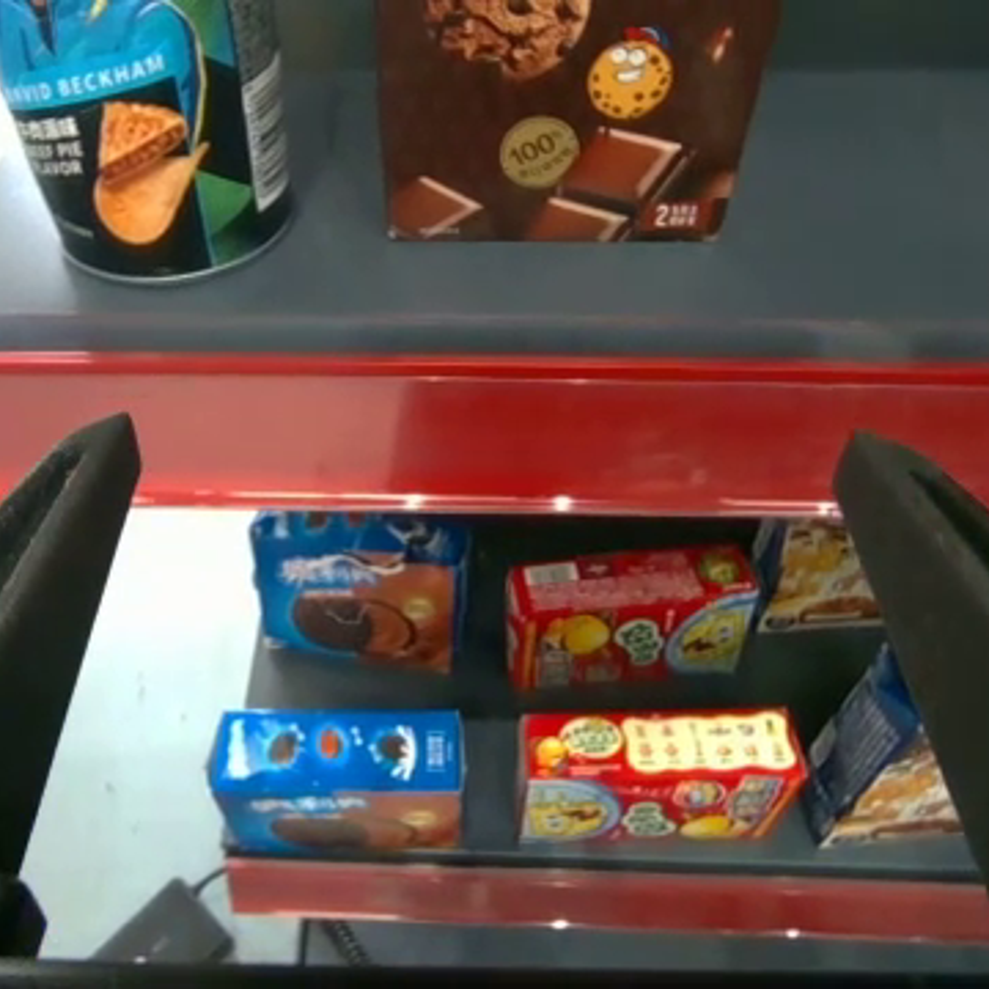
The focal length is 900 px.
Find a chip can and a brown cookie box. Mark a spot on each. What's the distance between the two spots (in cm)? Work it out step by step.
Chip can: at (135, 78), depth ≈ 18.9 cm
Brown cookie box: at (454, 100), depth ≈ 20.4 cm
Gap in the image plane ≈ 6.8 cm
Depth gap = 20.4 - 18.9 = 1.5 cm
Distance = √(gap in the image plane² + depth gap²) = √(6.8² + 1.5²) = 7.0 cm
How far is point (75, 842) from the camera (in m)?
1.04
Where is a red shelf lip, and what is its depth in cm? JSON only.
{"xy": [278, 429], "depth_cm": 21.7}
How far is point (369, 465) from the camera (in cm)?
22.0
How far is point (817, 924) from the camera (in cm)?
51.6
